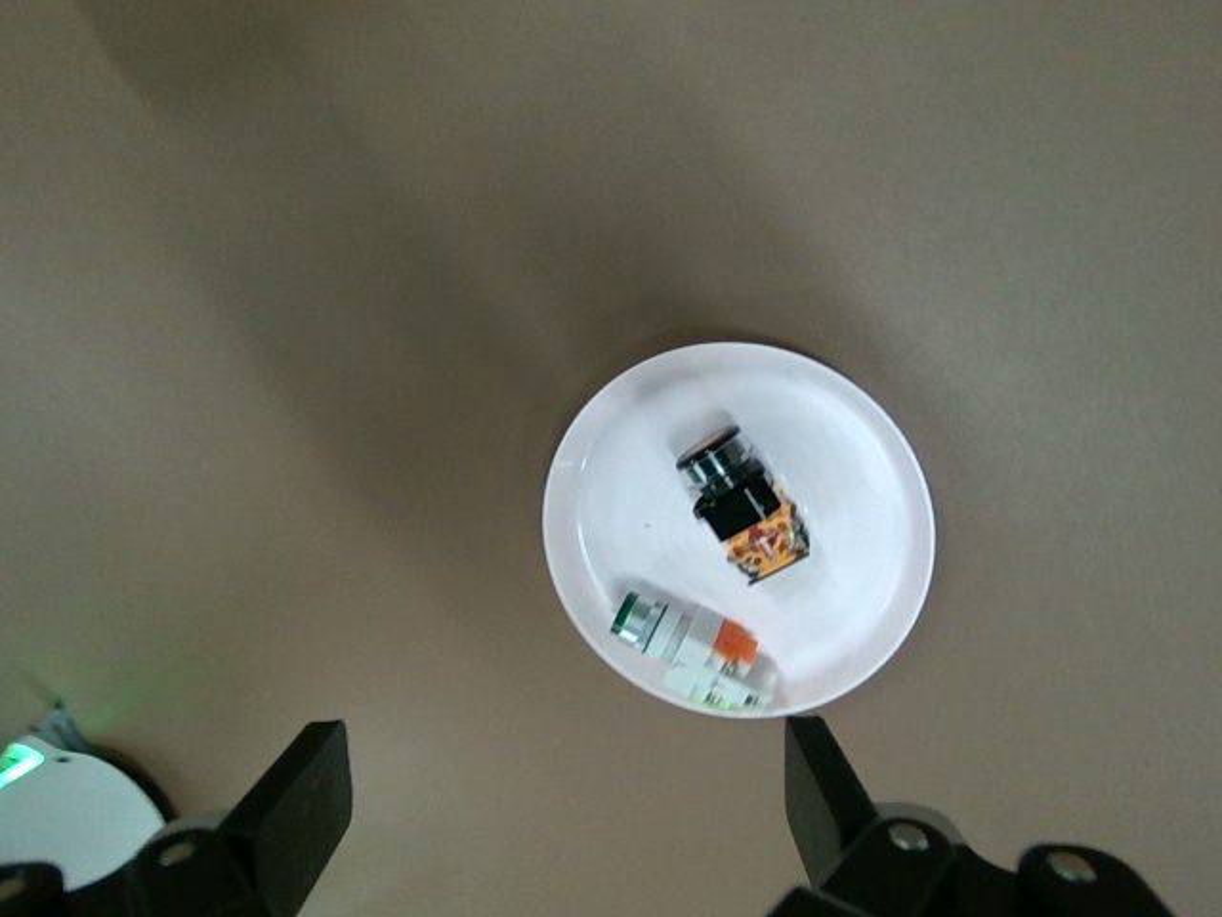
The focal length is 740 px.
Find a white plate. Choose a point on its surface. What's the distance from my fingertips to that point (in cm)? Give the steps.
Where the fingertips would meet: at (566, 730), depth ≈ 16.4 cm
White plate: at (833, 616), depth ≈ 35.5 cm
Forward = object depth - fingertip depth = 35.5 - 16.4 = 19.1 cm
Right of the fingertips ≈ 11.5 cm
Down from the fingertips ≈ 1.5 cm
Total distance = √(forward² + right² + down²) = √(19.1² + 11.5² + 1.5²) = 22.3 cm
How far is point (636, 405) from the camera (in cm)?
35.9
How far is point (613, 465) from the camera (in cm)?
37.1
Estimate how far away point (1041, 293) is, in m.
0.307
